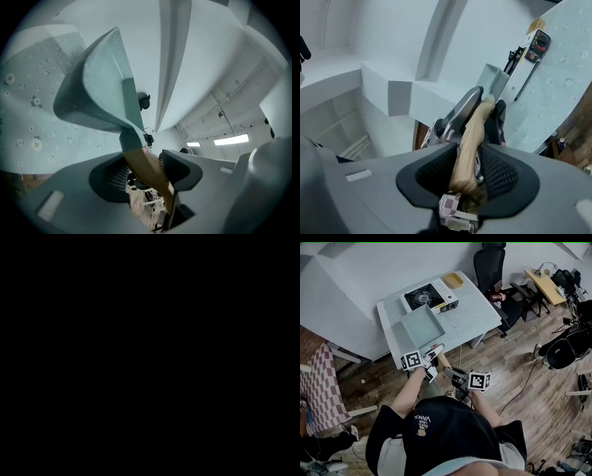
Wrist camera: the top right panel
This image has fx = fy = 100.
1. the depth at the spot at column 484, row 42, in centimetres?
59.3 centimetres.
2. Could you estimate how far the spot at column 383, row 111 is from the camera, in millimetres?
1015 millimetres.
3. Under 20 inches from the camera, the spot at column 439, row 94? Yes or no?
No.
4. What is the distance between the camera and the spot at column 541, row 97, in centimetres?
21.2 centimetres.
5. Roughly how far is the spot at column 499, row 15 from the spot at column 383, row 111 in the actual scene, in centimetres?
137.9 centimetres.
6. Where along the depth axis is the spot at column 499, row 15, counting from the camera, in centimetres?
42.5 centimetres.
